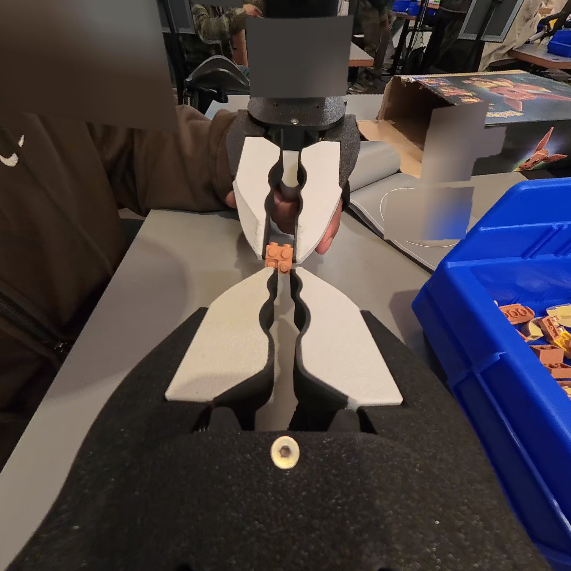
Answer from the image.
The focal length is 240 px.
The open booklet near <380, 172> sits 34.8 cm from the camera.
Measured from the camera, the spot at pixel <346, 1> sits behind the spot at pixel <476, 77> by 96.2 cm.
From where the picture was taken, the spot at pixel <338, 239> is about 29.0 cm away.
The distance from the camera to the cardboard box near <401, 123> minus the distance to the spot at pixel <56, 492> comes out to 36.6 cm.
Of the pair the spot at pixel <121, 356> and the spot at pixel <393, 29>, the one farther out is the spot at pixel <393, 29>.
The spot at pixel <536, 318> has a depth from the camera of 17.9 cm.
